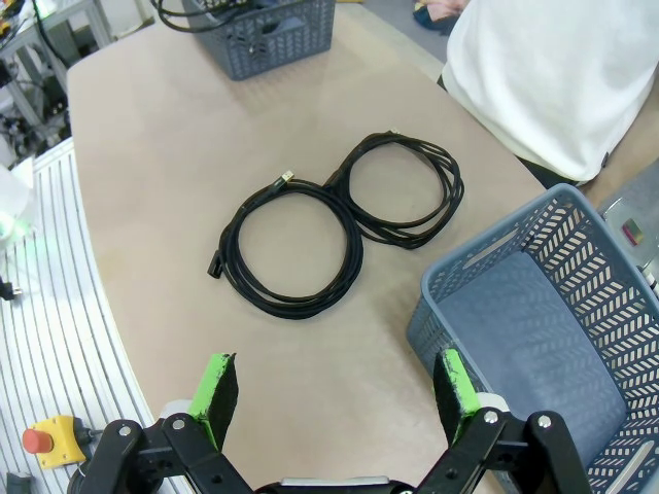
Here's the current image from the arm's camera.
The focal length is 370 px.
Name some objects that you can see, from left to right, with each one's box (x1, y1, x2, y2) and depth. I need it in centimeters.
- red emergency stop button: [23, 429, 54, 454], 34.4 cm
- blue-gray plastic basket: [182, 0, 335, 80], 52.2 cm
- coiled black cable: [208, 172, 363, 319], 41.5 cm
- coiled black cable: [325, 132, 464, 249], 43.7 cm
- blue-gray plastic basket: [408, 185, 659, 494], 40.3 cm

